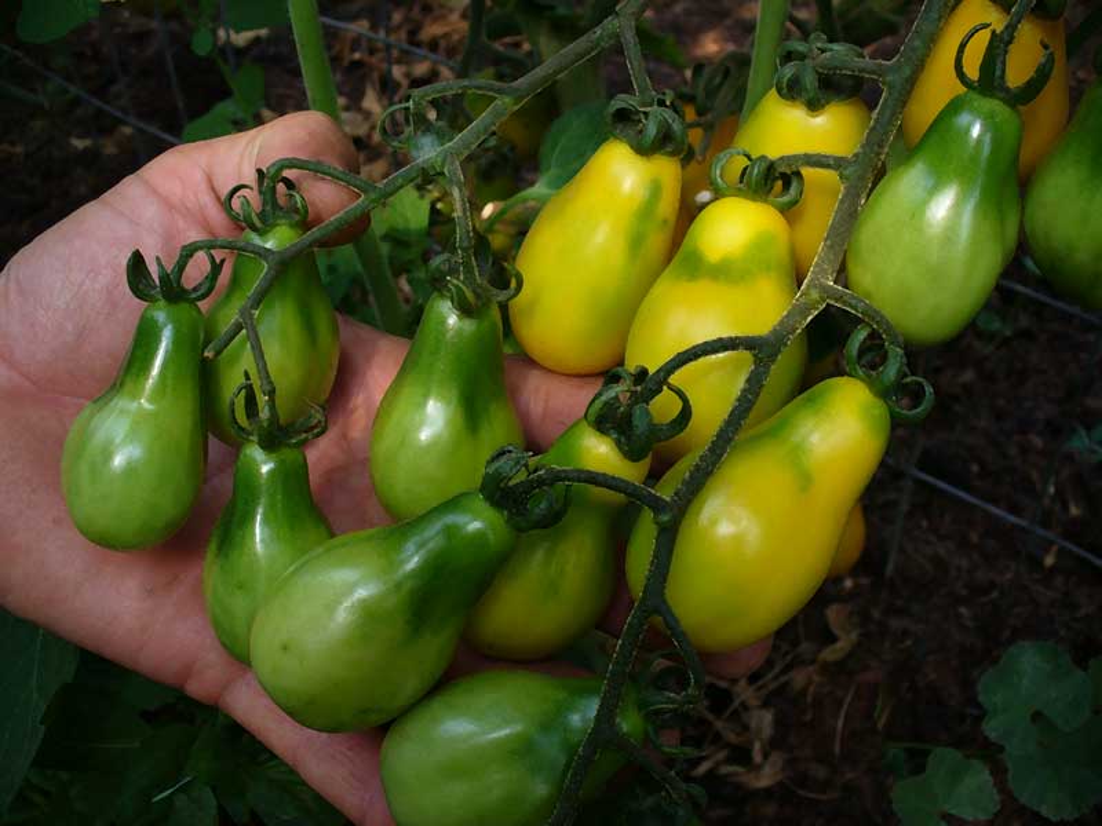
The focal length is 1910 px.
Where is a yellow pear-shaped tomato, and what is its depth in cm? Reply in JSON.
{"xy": [767, 516], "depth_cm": 30.9}
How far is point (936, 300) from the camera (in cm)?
31.2
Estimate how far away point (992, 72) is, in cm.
31.2
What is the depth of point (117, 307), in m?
0.390
